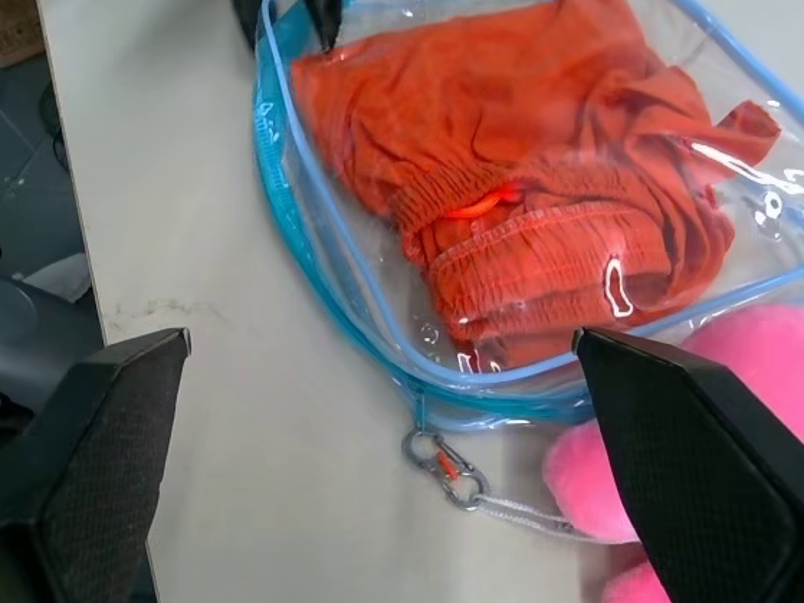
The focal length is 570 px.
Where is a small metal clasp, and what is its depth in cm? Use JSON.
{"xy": [448, 467], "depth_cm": 19.4}
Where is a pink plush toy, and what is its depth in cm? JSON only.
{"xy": [757, 341], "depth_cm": 14.9}
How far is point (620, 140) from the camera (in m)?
0.234
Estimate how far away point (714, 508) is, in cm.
6.6
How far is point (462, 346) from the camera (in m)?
0.199
